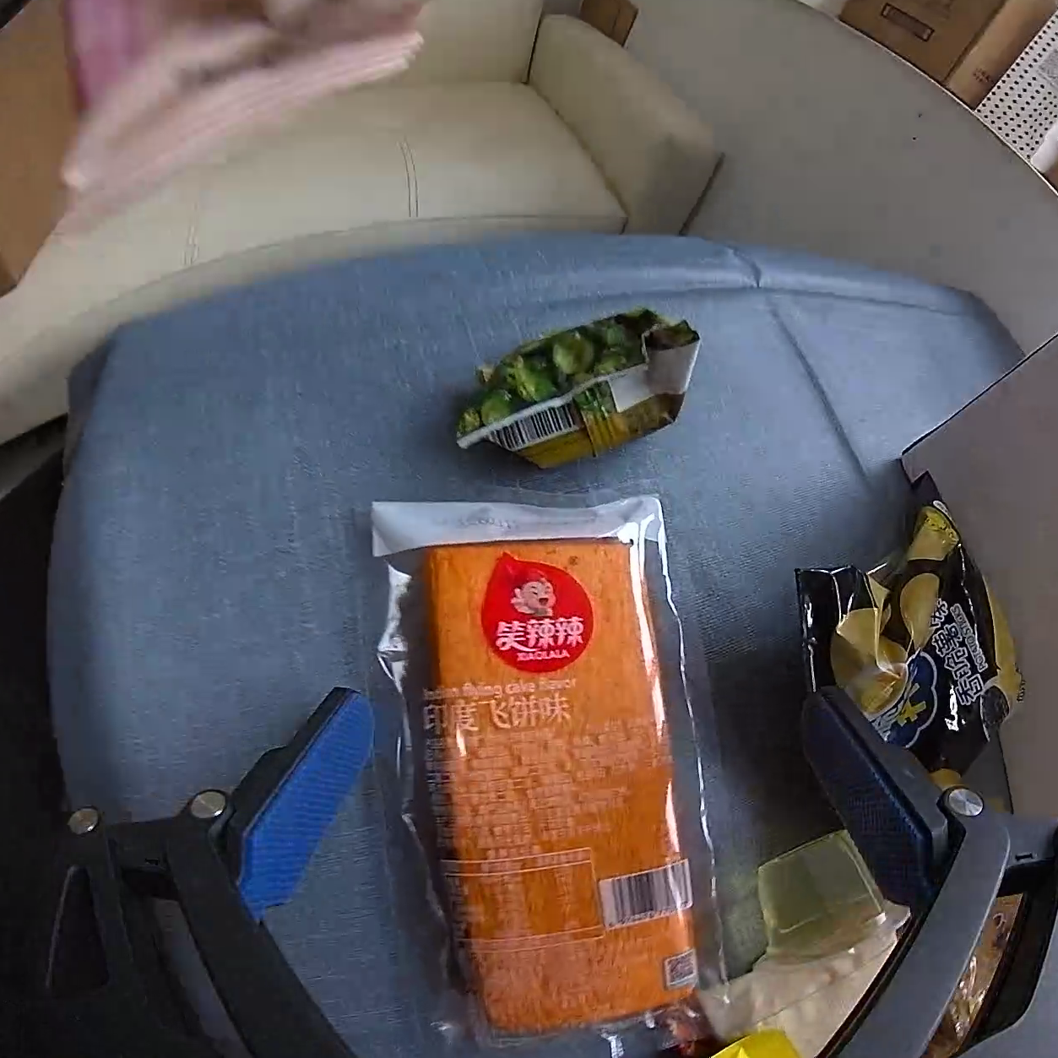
Tell me how wide the green pea packet at column 588, row 388 is. A rough figure will do. About 3 centimeters across.
How far does the black chip bag lie from the point of view of this shot? A rough figure will do. It's about 13 centimeters away.
Q: distance between the black chip bag at column 917, row 644 and the green pea packet at column 588, row 388? A rough figure will do. About 12 centimeters, straight-line.
Which one is deeper in the image, the orange flat-cake packet at column 565, row 865 or the green pea packet at column 588, row 388? the green pea packet
how long is the green pea packet at column 588, row 388 actually, not in the image
A rough figure will do. It comes to about 6 centimeters.
